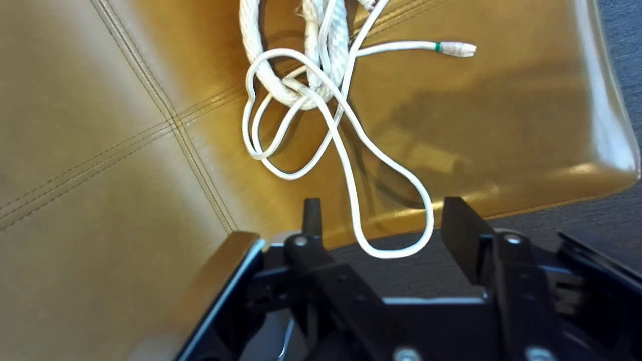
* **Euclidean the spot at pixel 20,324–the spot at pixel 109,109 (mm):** 187
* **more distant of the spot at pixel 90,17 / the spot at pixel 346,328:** spot at pixel 90,17
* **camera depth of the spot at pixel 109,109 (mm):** 341
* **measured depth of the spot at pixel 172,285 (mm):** 353
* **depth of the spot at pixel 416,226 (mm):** 401
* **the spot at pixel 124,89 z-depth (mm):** 354
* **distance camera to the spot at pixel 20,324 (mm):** 252
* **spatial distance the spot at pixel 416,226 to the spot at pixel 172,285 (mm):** 257
